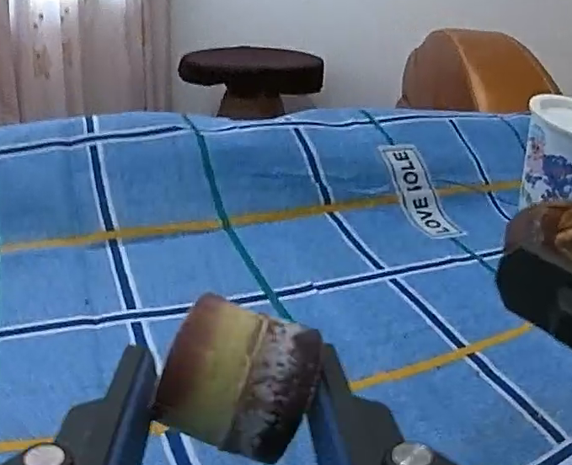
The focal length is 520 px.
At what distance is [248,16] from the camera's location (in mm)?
2365

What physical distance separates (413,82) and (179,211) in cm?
170.5

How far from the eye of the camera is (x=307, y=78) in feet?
6.641

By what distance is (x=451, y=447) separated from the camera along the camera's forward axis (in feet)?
0.650

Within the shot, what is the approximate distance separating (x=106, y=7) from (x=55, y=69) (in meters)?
0.459

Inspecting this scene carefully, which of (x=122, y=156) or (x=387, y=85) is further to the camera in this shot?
(x=387, y=85)

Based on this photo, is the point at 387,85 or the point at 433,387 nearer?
the point at 433,387

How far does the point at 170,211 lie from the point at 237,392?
0.256 m

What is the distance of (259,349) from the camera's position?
10.3cm

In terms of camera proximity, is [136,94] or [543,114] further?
[136,94]

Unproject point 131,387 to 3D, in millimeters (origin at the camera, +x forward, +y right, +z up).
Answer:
(96, -30, -31)

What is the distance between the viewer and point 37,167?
0.326 m

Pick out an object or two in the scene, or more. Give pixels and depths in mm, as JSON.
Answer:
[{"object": "blue checked cloth", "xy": [42, 261], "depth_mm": 293}]

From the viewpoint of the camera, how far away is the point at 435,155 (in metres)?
0.418

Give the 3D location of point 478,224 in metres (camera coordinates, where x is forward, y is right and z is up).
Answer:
(0.393, 0.154, 0.006)

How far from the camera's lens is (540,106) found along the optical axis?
378 millimetres

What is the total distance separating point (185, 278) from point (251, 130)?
139 mm

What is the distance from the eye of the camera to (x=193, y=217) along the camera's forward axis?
0.345 meters
